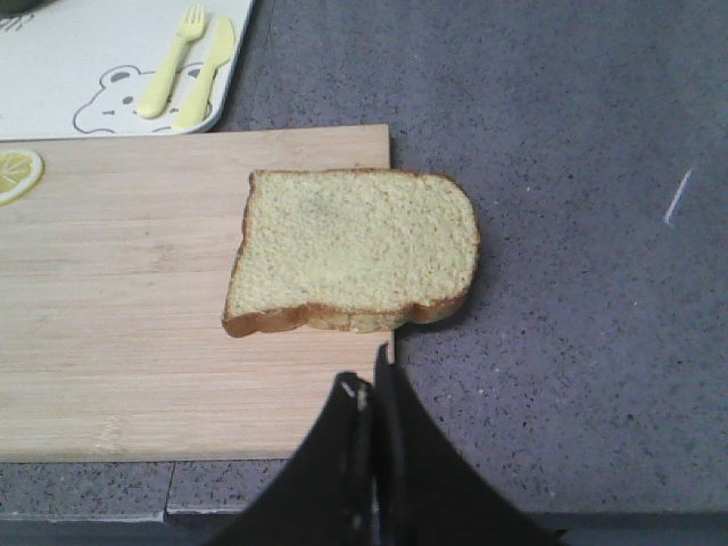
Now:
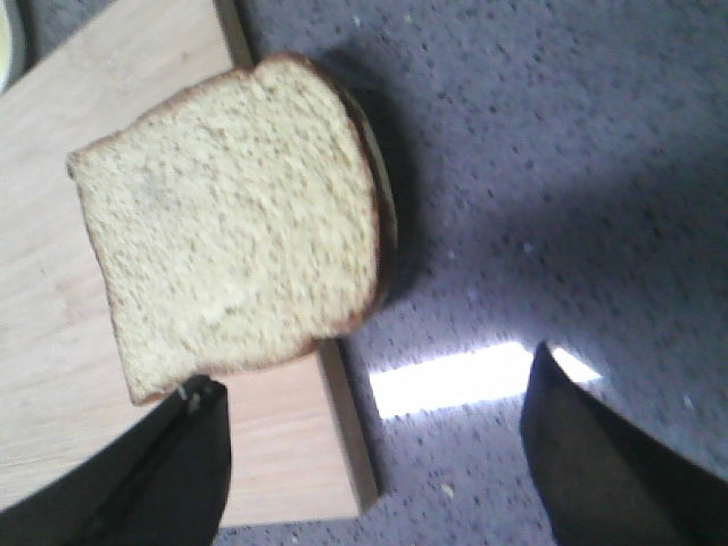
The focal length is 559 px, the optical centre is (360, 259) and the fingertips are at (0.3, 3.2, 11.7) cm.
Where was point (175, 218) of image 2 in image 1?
[330, 221]
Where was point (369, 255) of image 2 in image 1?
[468, 273]
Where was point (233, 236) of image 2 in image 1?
[373, 240]
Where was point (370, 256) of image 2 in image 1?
[468, 273]
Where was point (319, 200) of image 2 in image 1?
[443, 239]
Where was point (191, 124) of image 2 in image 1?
[366, 183]
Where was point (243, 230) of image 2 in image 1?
[382, 239]
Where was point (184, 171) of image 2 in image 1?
[350, 202]
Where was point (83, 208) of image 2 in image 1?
[249, 198]
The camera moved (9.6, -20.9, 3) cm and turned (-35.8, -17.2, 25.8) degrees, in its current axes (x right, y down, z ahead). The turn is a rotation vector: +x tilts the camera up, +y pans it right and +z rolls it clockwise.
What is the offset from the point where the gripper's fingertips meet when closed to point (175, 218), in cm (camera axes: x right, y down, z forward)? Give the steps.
In image 1: (330, 221)
Lens distortion: small
Corrected for the turn = (330, 221) rotated by (35.8, 17.2, -25.8) degrees = (400, -220)
Shift in y = -220 − 218 = -438 px
Pixels from centre = -220 − 259 = -479 px
Depth = (focal length × move down − pixels from centre × move ahead) ÷ shift = (559 × (-20.9) − (-479) × 3) ÷ (-438) = (-11683.1 − (-1437)) ÷ (-438) = -10246.1 ÷ (-438) = 23.4 cm
Right of the camera = (x − centre x) × depth ÷ focal length = (175 − 360) × 23.4 ÷ 559 = -7.7 cm
Down from the camera = (y − centre y) × depth ÷ focal length = (218 − 259) × 23.4 ÷ 559 = -1.7 cm
From the fingertips = (right, down, depth) − fingertips = (-7.7, -1.7, 23.4) − (0.3, 3.2, 11.7) = (-8.0, -4.9, 11.7) cm
Between the fingers? no
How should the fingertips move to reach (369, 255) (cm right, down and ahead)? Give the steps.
In image 1: (468, 273)
Lens distortion: small
Corrected for the turn = (468, 273) rotated by (35.8, 17.2, -25.8) degrees = (607, -264)
Shift in y = -264 − 255 = -519 px
Pixels from centre = -264 − 259 = -523 px
Depth = (focal length × move down − pixels from centre × move ahead) ÷ shift = (559 × (-20.9) − (-523) × 3) ÷ (-519) = (-11683.1 − (-1569)) ÷ (-519) = -10114.1 ÷ (-519) = 19.5 cm
Right of the camera = (x − centre x) × depth ÷ focal length = (369 − 360) × 19.5 ÷ 559 = 0.3 cm
Down from the camera = (y − centre y) × depth ÷ focal length = (255 − 259) × 19.5 ÷ 559 = -0.1 cm
From the fingertips = (right, down, depth) − fingertips = (0.3, -0.1, 19.5) − (0.3, 3.2, 11.7) = (0.0, -3.3, 7.8) cm
Between the fingers? no
